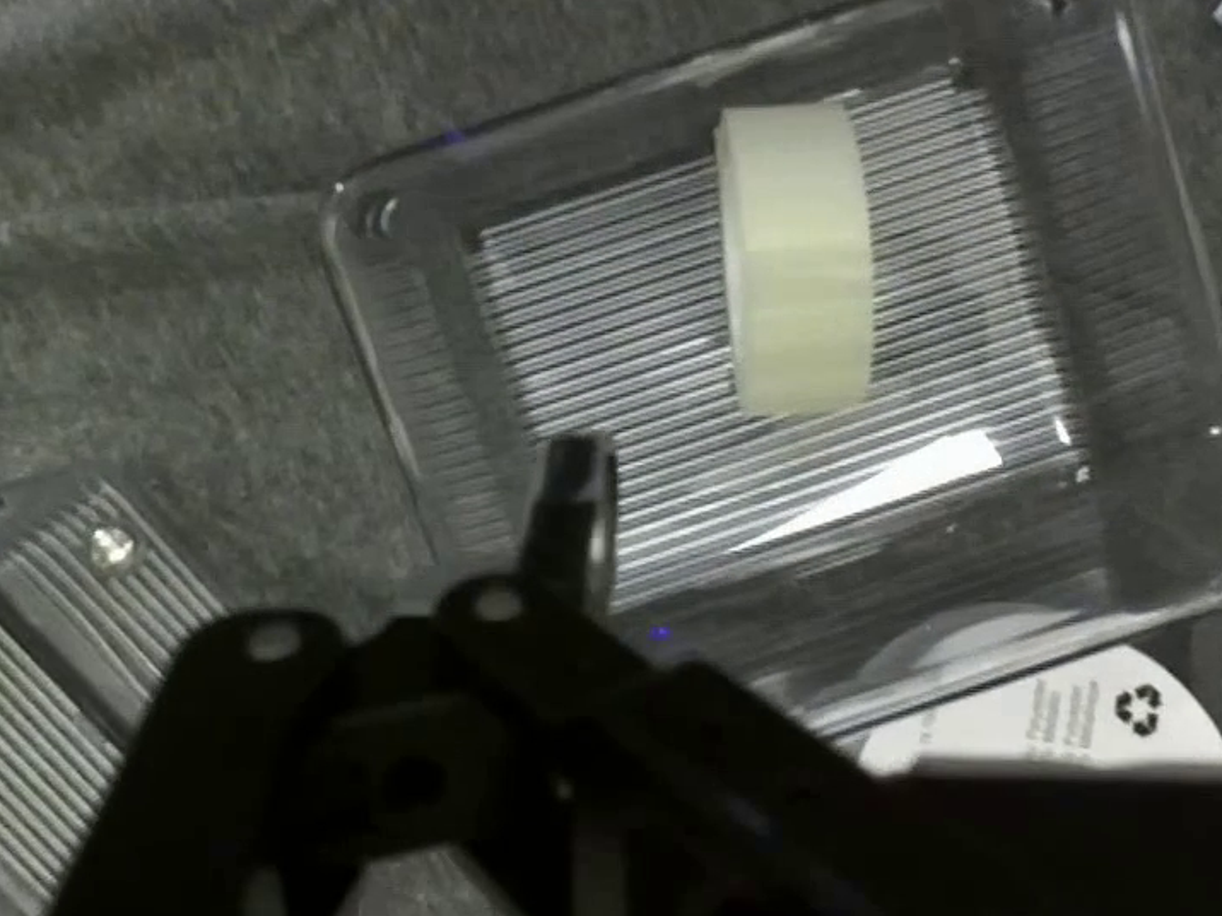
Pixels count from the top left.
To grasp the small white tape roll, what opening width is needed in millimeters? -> Approximately 25 millimetres.
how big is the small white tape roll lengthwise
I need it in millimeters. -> Somewhere around 53 millimetres.
